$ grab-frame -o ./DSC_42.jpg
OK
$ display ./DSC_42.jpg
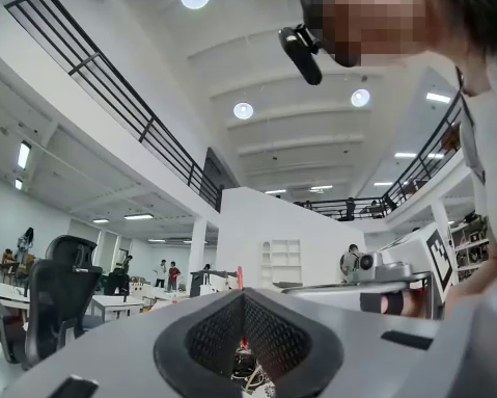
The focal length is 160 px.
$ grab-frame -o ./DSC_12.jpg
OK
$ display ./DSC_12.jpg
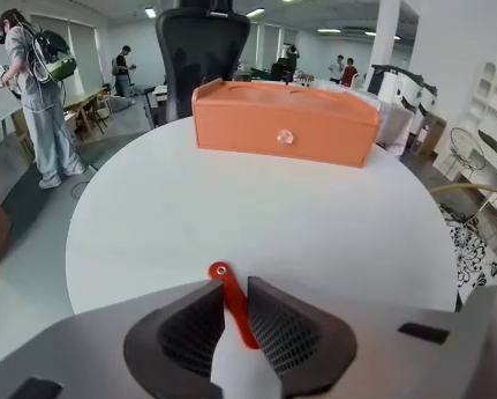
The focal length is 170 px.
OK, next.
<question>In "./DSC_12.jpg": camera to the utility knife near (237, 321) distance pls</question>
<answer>Looks like 0.11 m.</answer>
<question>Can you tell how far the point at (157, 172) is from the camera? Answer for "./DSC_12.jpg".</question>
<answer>About 0.20 m from the camera.</answer>
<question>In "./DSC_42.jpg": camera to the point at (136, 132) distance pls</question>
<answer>Its depth is about 2.15 m.</answer>
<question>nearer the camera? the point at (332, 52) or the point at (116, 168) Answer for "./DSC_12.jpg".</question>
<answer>The point at (116, 168) is closer.</answer>
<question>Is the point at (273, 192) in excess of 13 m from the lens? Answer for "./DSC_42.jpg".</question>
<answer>No</answer>
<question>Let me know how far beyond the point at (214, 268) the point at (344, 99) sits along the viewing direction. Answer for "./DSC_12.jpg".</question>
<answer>That's about 0.14 m.</answer>
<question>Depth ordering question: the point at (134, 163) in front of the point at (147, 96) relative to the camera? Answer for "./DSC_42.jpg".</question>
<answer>Yes</answer>
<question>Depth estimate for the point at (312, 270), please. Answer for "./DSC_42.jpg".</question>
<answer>3.27 m or so.</answer>
